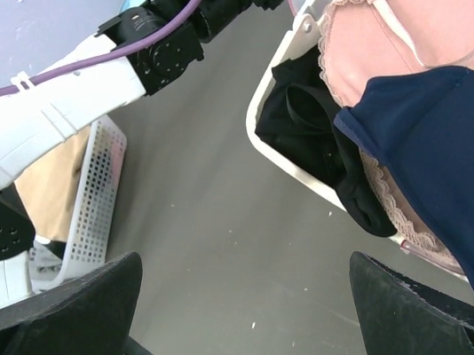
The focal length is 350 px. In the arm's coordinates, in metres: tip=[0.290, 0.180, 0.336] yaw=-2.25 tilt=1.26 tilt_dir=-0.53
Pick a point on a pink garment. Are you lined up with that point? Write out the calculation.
Pink garment: at (405, 41)
Spot straight below the gripper: (363, 310)
Offset right in the image: about 0.086 m
Offset up in the image: about 0.182 m
Image right, in the arm's axes = (cos(yaw), sin(yaw)) = (cos(-2.25), sin(-2.25)) = (-0.628, -0.778)
Image up, in the arm's axes = (-sin(yaw), cos(yaw)) = (0.778, -0.628)
Move = offset right * image right + offset up * image up = 0.086 * (-0.628, -0.778) + 0.182 * (0.778, -0.628) = (0.088, -0.181) m
Goal = tip + move = (0.290, 0.180) + (0.088, -0.181) = (0.378, -0.001) m
Distance to move = sqrt(0.088^2 + (-0.181)^2) = 0.201 m
Lined up (within 0.02 m)? 0.201 >= 0.02, so no
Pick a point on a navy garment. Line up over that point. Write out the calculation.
Navy garment: at (467, 163)
Spot straight below the gripper: (363, 310)
Offset right in the image: about 0.103 m
Offset up in the image: about 0.063 m
Image right, in the arm's axes = (cos(yaw), sin(yaw)) = (cos(-2.25), sin(-2.25)) = (-0.628, -0.778)
Image up, in the arm's axes = (-sin(yaw), cos(yaw)) = (0.778, -0.628)
Move = offset right * image right + offset up * image up = 0.103 * (-0.628, -0.778) + 0.063 * (0.778, -0.628) = (-0.016, -0.120) m
Goal = tip + move = (0.290, 0.180) + (-0.016, -0.120) = (0.274, 0.060) m
Distance to move = sqrt((-0.016)^2 + (-0.120)^2) = 0.121 m
Lined up before moving (within 0.02 m)? 0.121 >= 0.02, so no
